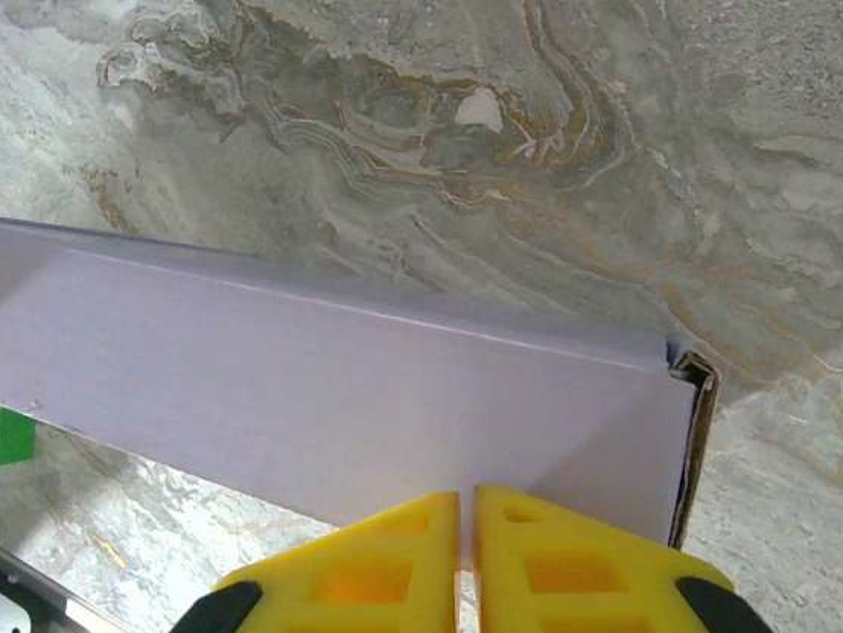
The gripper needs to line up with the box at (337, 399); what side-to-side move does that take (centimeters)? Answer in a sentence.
In the left-right direction, the box is displaced from the claw by 2.3 cm left.

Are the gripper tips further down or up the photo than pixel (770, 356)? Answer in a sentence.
The gripper tips are further down in the photo.

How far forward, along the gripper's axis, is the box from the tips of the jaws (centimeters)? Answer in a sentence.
Along the gripper's pointing direction, the box lies ahead of the fingertips by 1.8 cm.

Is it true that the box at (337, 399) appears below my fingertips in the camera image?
No.

